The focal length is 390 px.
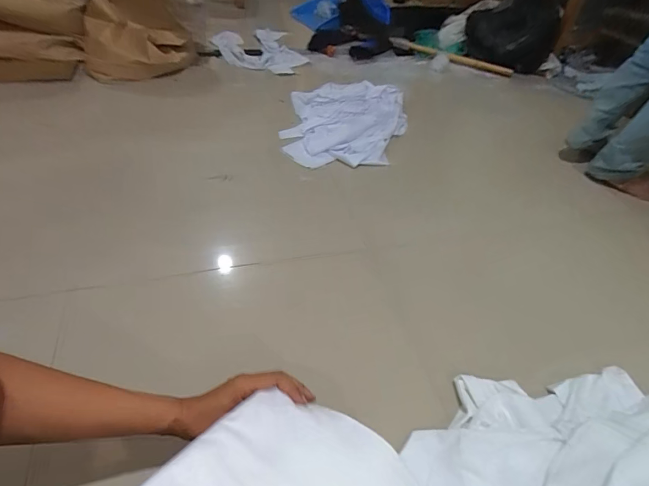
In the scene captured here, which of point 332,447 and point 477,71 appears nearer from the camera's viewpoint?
point 332,447

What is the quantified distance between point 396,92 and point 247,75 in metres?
0.596

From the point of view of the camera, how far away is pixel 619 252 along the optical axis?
3.858ft

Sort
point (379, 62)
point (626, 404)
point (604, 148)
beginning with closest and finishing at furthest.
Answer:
point (626, 404)
point (604, 148)
point (379, 62)

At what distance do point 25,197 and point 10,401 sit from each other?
3.085 ft

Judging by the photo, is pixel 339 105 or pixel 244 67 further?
pixel 244 67

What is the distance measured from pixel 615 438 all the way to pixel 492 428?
15.3 cm

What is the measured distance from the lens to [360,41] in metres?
1.842

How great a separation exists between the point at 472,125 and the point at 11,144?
143.7 centimetres

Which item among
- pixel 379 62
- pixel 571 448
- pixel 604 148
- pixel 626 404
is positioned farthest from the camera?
pixel 379 62

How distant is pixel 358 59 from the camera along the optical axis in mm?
1712

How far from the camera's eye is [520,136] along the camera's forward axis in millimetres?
1271

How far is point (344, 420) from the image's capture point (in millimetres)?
460

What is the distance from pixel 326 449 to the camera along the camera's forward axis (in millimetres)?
422

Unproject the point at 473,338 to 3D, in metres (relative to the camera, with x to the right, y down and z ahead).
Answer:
(0.508, 0.325, 1.342)

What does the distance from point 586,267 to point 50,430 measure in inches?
53.99

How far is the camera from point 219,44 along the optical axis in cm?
161.4

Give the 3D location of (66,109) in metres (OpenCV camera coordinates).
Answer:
(-0.835, -0.431, 1.276)

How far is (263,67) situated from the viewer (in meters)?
1.533

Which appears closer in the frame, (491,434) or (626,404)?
(491,434)

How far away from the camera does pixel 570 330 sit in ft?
4.140

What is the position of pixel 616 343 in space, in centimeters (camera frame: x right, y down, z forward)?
(88.5, 30.4, 119.5)

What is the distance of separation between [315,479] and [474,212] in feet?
3.498
